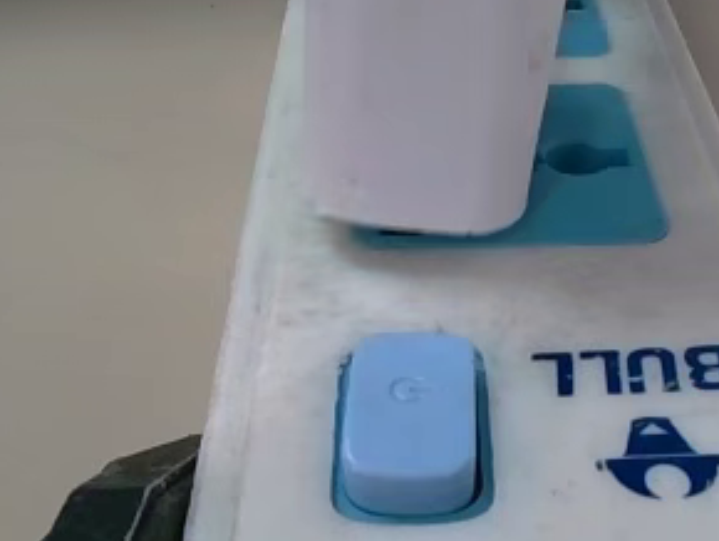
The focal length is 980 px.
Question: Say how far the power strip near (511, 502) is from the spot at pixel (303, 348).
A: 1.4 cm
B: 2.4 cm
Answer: B: 2.4 cm

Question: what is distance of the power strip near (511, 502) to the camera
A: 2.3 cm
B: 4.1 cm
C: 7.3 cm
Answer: C: 7.3 cm

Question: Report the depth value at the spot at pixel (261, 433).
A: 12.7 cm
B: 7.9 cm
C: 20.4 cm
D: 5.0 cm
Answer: B: 7.9 cm

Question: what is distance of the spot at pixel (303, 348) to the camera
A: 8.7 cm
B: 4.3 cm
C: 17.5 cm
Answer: A: 8.7 cm

